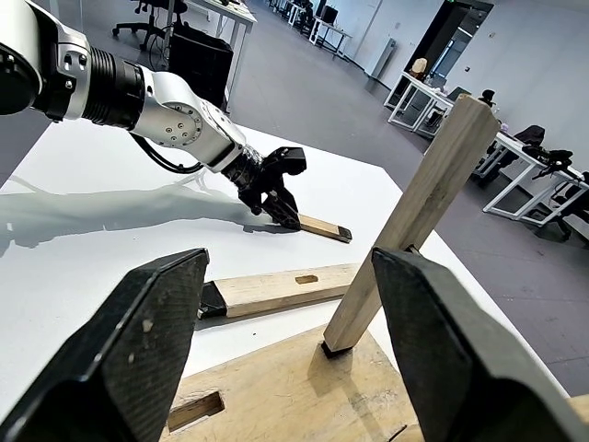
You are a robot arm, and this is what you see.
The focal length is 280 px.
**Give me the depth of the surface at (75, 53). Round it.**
It's roughly 22 centimetres from the lens.

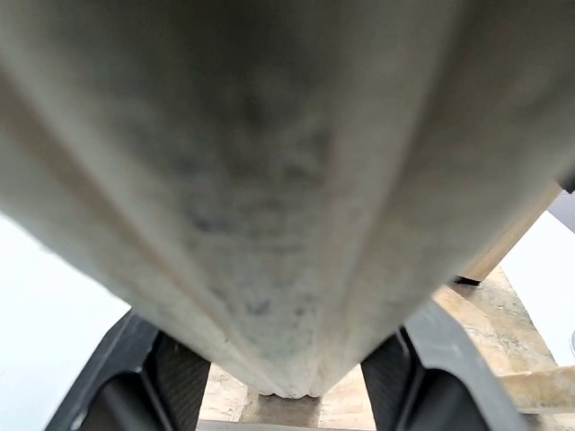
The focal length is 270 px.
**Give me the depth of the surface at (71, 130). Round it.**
It's roughly 3 centimetres from the lens.

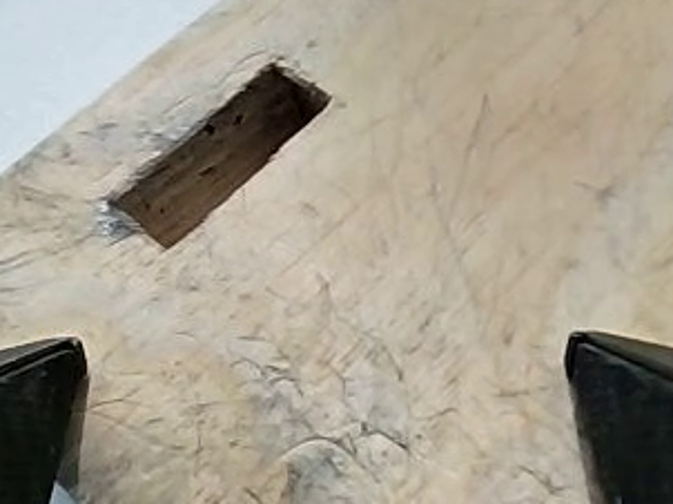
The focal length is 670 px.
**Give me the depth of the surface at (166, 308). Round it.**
It's roughly 10 centimetres from the lens.

